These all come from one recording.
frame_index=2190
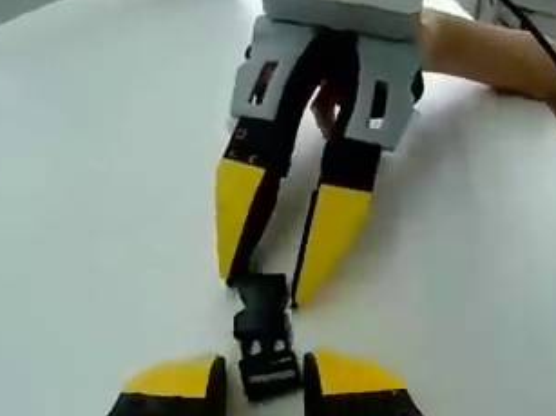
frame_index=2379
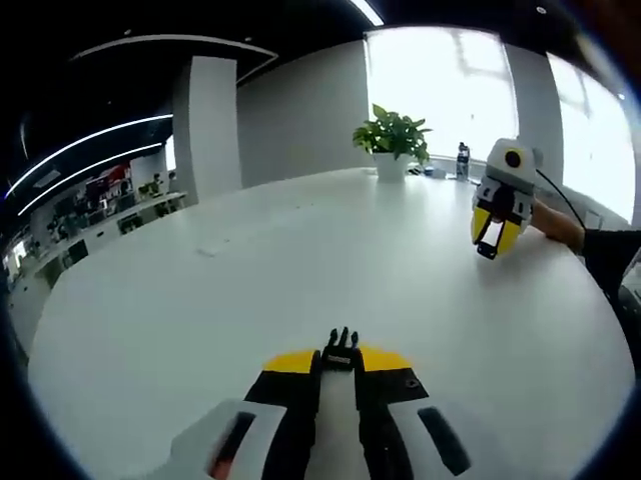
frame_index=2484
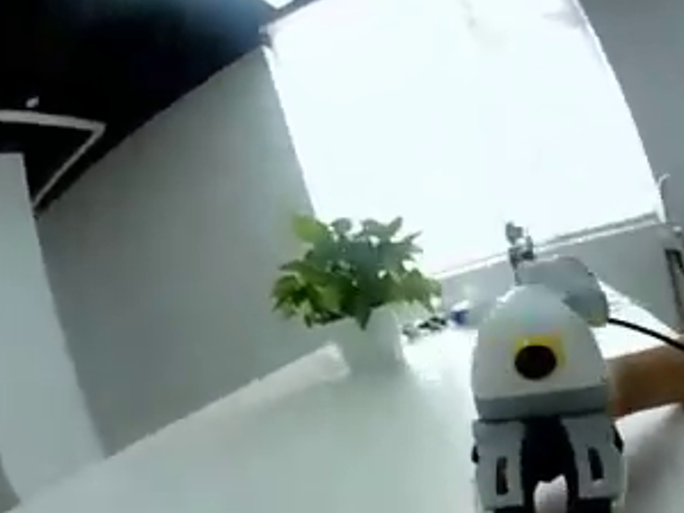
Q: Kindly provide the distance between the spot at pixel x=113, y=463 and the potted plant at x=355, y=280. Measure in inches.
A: roughly 24.8 inches
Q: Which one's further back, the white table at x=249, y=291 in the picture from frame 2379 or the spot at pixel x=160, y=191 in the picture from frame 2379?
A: the spot at pixel x=160, y=191 in the picture from frame 2379
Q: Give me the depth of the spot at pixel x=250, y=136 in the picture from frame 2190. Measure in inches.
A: roughly 6.3 inches
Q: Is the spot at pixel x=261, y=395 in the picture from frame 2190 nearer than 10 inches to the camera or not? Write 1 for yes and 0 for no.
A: 1
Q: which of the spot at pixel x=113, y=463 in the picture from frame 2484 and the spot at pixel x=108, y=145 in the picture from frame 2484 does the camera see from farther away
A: the spot at pixel x=108, y=145 in the picture from frame 2484
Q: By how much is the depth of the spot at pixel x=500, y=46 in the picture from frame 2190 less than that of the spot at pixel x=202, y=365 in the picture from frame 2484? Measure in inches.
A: 108.0 inches
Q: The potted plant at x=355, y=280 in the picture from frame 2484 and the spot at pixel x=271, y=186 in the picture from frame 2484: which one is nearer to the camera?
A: the potted plant at x=355, y=280 in the picture from frame 2484
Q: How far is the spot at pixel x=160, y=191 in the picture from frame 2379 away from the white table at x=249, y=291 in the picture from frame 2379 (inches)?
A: roughly 204.3 inches
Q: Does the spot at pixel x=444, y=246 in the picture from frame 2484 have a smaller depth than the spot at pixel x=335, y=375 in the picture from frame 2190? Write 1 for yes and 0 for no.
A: 0
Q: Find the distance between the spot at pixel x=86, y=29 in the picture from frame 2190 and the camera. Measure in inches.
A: roughly 20.6 inches
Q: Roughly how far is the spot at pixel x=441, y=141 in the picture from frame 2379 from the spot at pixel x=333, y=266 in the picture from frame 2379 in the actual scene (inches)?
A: roughly 96.2 inches
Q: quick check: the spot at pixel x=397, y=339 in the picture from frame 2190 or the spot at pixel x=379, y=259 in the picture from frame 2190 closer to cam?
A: the spot at pixel x=397, y=339 in the picture from frame 2190
